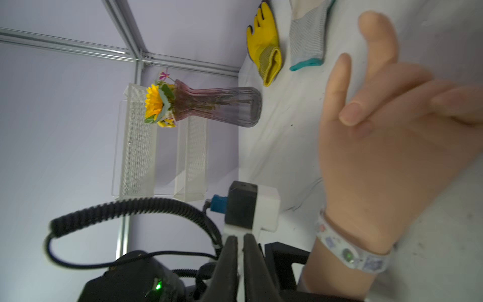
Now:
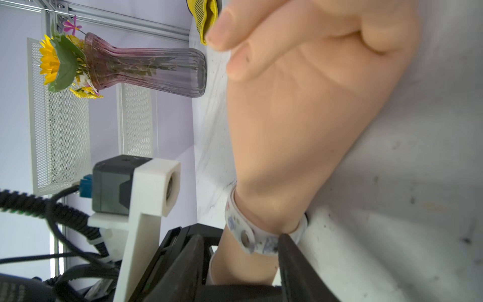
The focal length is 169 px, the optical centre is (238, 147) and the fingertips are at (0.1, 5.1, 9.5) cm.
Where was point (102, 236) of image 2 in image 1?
[222, 243]
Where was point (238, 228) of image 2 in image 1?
[339, 246]
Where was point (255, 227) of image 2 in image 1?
[357, 247]
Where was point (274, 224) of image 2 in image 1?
[370, 247]
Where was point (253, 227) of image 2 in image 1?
[355, 247]
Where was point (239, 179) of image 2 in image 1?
[329, 206]
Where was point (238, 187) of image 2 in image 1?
[328, 213]
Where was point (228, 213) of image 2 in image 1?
[325, 234]
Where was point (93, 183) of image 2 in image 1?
[229, 202]
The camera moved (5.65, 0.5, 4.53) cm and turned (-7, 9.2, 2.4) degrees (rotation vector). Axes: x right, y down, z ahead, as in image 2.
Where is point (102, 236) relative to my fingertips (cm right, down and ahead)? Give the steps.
Same point in image 1: (222, 243)
Lens distortion: small
Without the rotation = (222, 243) rotated by (7, -9.2, -2.4) degrees = (199, 220)
Disparity in x = 199 − 102 = 97 px
Pixels from centre = 199 − 238 = -39 px
Depth = (focal length × move right − pixels from centre × move ahead) ÷ disparity = (169 × 5.65 − (-39) × 4.53) ÷ 97 = (954.85 − (-176.67)) ÷ 97 = 1131.52 ÷ 97 = 11.7 cm
Right of the camera ≈ -9.5 cm
Down from the camera ≈ 5.7 cm
Offset = (right, down, depth) − fingertips = (-9.5, 5.7, 11.7) − (0.1, 5.1, 9.5) = (-9.6, 0.6, 2.2) cm
Between the fingers? no
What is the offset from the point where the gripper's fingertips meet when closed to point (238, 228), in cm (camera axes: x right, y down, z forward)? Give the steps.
Same point in image 1: (339, 246)
Lens distortion: small
Without the rotation = (339, 246) rotated by (7, -9.2, -2.4) degrees = (304, 211)
Disparity in x = 304 − 238 = 66 px
Pixels from centre = 304 − 238 = 66 px
Depth = (focal length × move right − pixels from centre × move ahead) ÷ disparity = (169 × 5.65 − 66 × 4.53) ÷ 66 = (954.85 − 298.98) ÷ 66 = 655.87 ÷ 66 = 9.9 cm
Right of the camera ≈ 0.0 cm
Down from the camera ≈ 4.4 cm
Offset = (right, down, depth) − fingertips = (0.0, 4.4, 9.9) − (0.1, 5.1, 9.5) = (-0.1, -0.7, 0.4) cm
Between the fingers? maybe
